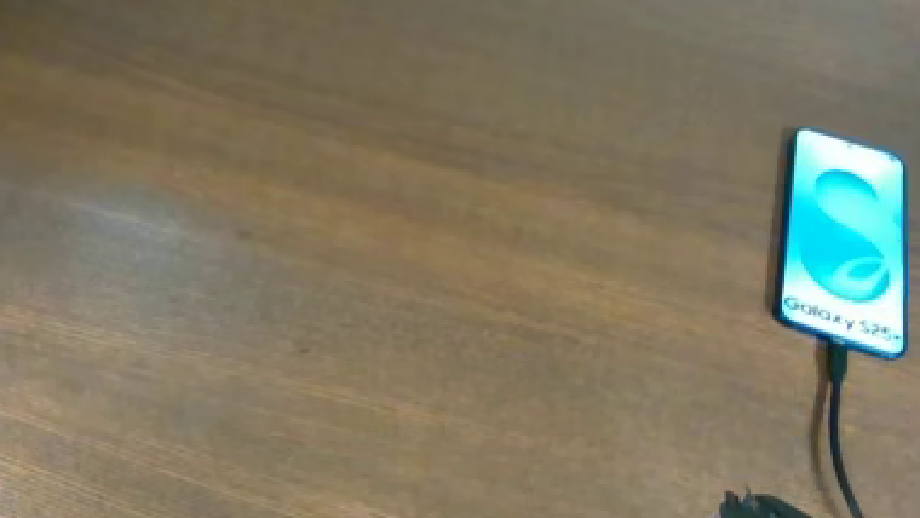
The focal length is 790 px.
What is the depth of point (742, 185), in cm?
52.3
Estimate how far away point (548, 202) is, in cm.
50.0
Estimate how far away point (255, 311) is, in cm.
44.2
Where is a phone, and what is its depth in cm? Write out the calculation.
Pixel: (843, 226)
Edges: (784, 236), (907, 249)
Apparent size = √((907 - 784)² + (249 - 236)²) = 124 px
Actual size ≈ 8.0 cm
Depth = focal length · actual size / apparent size = 790 · 8.0 / 124 = 51.0 cm
